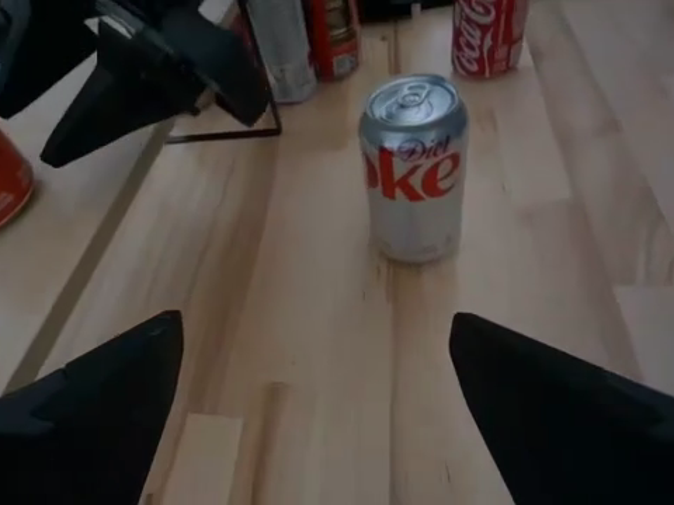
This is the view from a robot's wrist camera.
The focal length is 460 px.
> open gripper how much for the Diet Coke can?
61 millimeters.
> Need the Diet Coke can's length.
128 millimeters.
